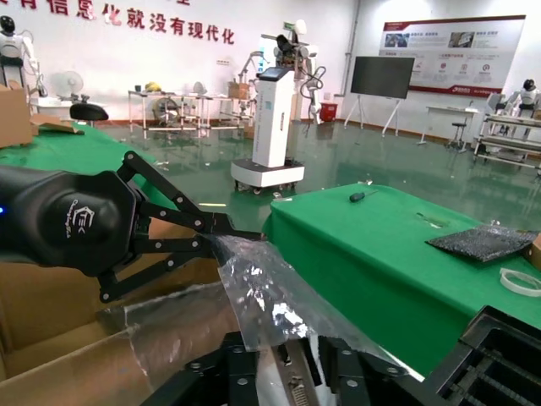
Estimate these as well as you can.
Input: I'd like to know the distance between the point at (325, 173) and the point at (474, 86).
a: 3.91 m
b: 7.94 m
Output: a: 3.91 m
Input: What's the distance to the point at (325, 173) from the camera position?
a: 6.33 m
b: 2.76 m
c: 4.18 m
Output: c: 4.18 m
Input: Estimate how far from the lens the point at (122, 43) is.
a: 1.13 m
b: 4.95 m
c: 2.37 m
d: 10.35 m
Output: b: 4.95 m
Input: How much farther from the camera is the point at (474, 86) than the point at (99, 234)?
a: 11.60 m
b: 5.73 m
Output: b: 5.73 m
Input: What's the distance to the point at (421, 134) from the camera position?
a: 4.71 m
b: 6.68 m
Output: b: 6.68 m
